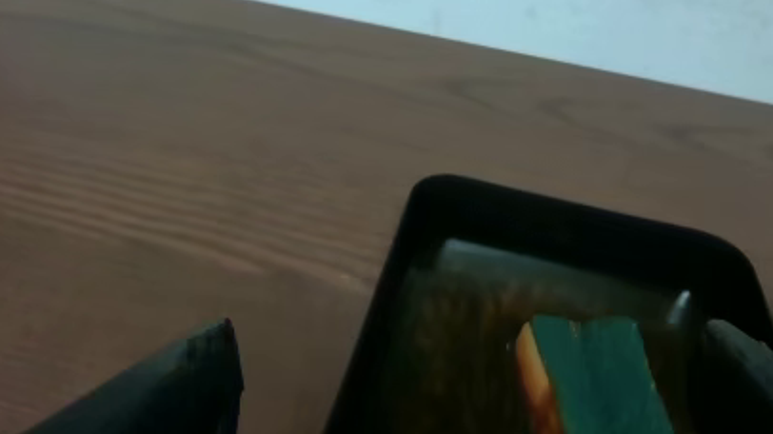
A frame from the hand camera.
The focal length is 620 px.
* **the rectangular dark tray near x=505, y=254 L-R distance from jaws (m; use signs: + is right):** +0.023
* **fingertips to the rectangular dark tray along approach axis (m):** 0.214
